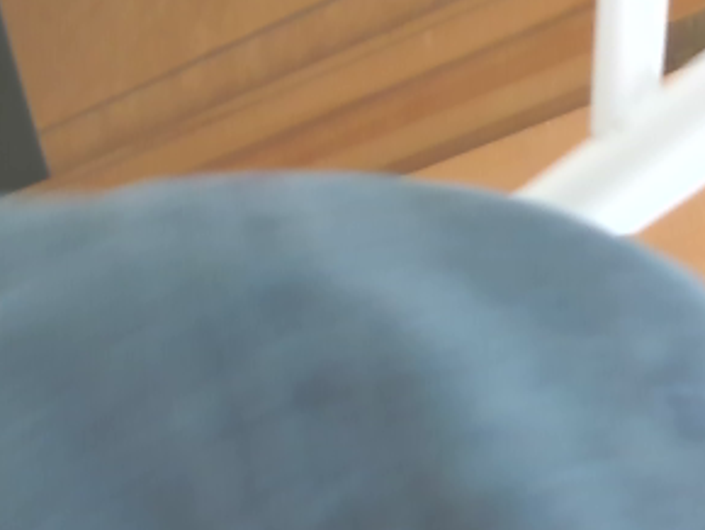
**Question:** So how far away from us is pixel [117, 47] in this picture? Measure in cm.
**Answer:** 149.0 cm

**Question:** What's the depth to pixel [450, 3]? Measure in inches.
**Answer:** 54.2 in

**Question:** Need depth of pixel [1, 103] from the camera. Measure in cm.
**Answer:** 146.4 cm

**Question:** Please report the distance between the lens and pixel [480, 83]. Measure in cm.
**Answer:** 137.5 cm

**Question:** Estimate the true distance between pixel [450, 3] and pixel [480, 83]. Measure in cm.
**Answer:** 7.7 cm

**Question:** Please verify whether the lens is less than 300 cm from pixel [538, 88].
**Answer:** yes

